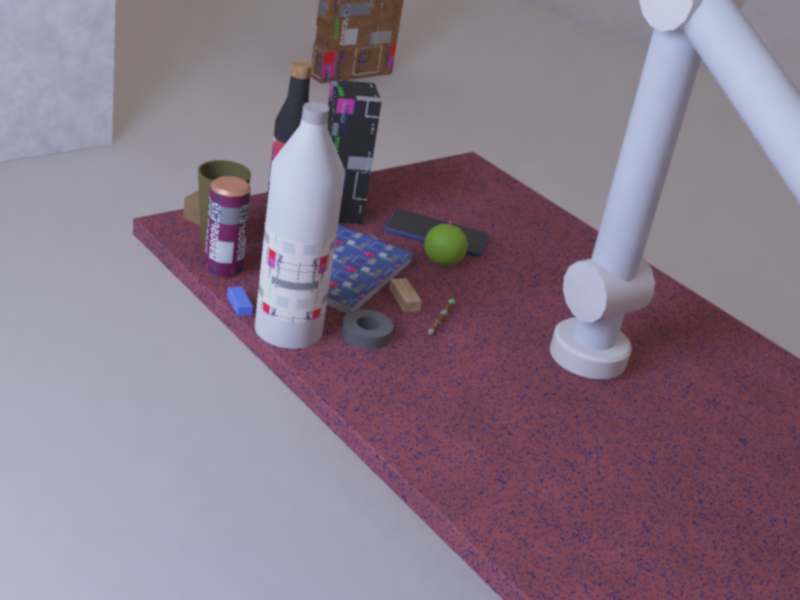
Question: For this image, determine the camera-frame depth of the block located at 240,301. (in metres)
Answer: 1.47 metres

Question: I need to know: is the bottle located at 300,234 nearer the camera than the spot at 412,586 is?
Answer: yep

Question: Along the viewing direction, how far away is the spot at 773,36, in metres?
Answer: 4.63 metres

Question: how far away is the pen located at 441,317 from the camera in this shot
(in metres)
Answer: 1.53 metres

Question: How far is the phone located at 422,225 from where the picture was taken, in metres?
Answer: 1.75 metres

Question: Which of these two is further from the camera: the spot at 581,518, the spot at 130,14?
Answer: the spot at 130,14

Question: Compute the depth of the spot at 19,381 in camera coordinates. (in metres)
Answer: 2.33 metres

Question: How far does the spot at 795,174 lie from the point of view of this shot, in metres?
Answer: 1.12 metres

